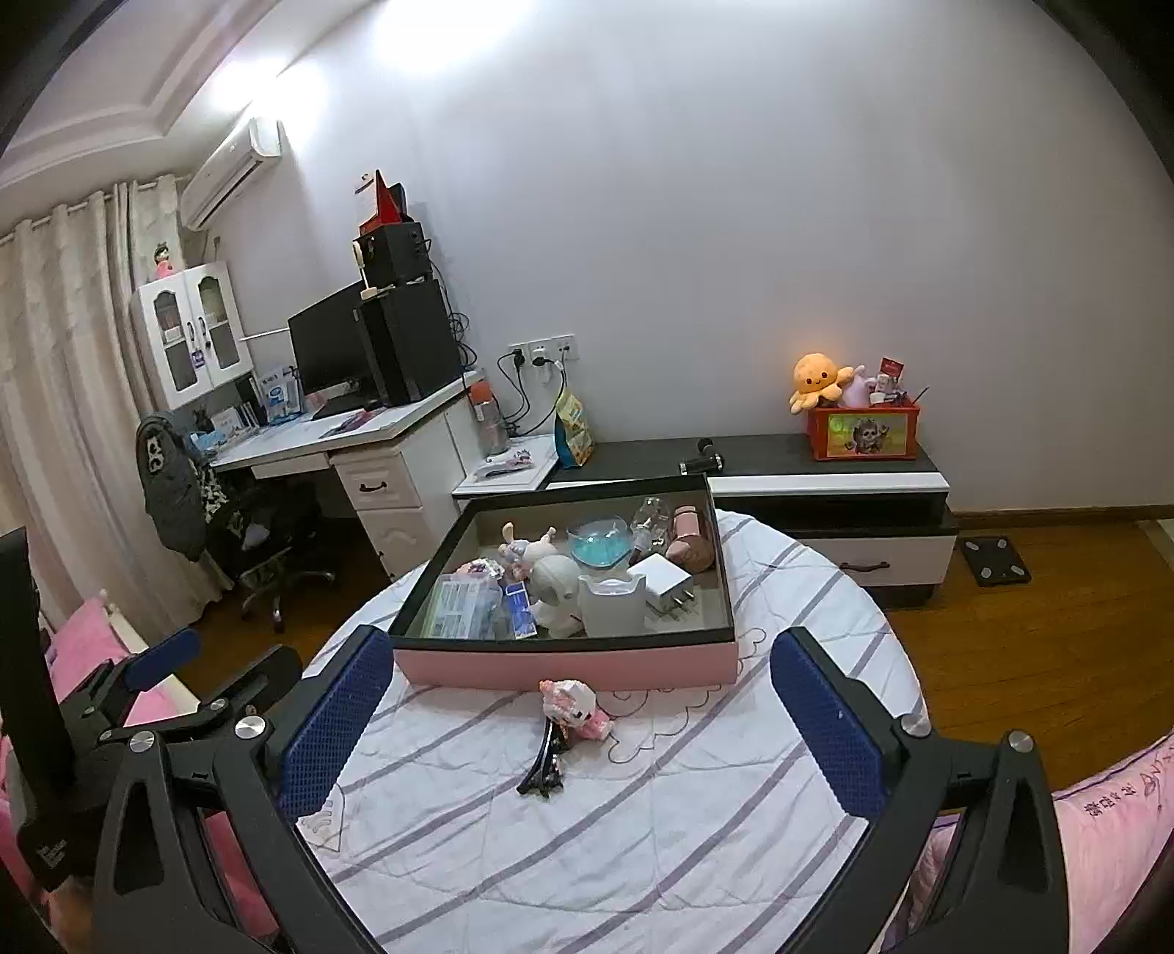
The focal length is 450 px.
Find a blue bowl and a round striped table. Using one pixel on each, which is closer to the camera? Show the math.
Blue bowl: at (600, 544), depth ~ 46.0 cm
Round striped table: at (661, 823), depth ~ 22.3 cm
Comparison: 22.3 < 46.0
Closer: round striped table
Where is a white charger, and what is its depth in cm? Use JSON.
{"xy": [665, 580], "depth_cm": 39.0}
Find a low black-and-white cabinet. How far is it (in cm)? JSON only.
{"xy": [822, 478], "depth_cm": 107.7}
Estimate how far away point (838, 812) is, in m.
0.191
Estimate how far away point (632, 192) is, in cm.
111.6
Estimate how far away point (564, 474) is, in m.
1.411
